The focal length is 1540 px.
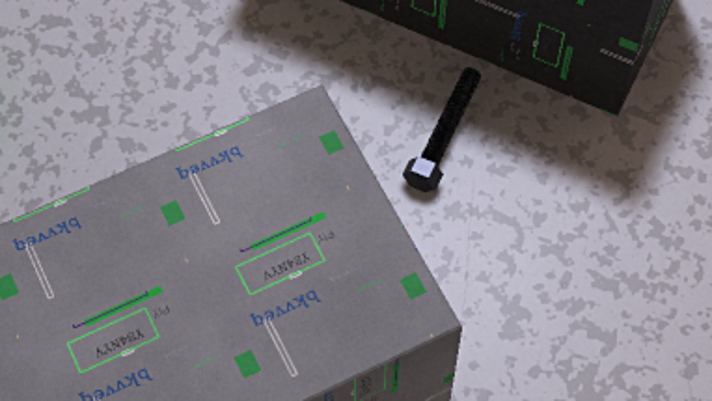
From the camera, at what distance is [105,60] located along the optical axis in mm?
619

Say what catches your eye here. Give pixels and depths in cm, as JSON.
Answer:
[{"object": "bolt", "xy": [427, 165], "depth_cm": 58.4}]

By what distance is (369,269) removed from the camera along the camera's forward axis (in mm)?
489

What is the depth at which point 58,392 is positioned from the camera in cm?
47.0

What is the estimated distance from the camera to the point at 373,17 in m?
0.628

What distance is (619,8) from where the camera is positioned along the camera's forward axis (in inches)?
21.49

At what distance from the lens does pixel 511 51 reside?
602mm

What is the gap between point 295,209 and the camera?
49.8cm

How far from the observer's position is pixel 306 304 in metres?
0.483
